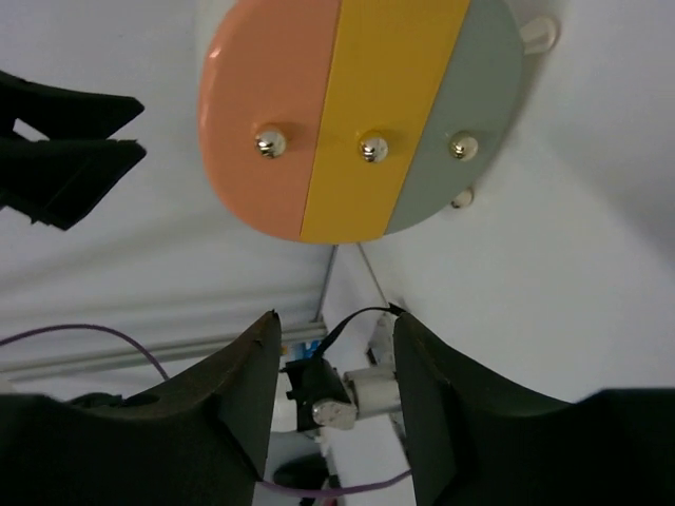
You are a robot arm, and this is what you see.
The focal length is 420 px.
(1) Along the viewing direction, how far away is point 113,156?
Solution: 0.295 m
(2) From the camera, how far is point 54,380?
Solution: 0.815 m
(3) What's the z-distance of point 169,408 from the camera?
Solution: 0.065 m
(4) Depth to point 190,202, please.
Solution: 0.708 m
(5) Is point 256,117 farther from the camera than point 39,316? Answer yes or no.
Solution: no
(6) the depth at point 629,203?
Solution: 0.264 m
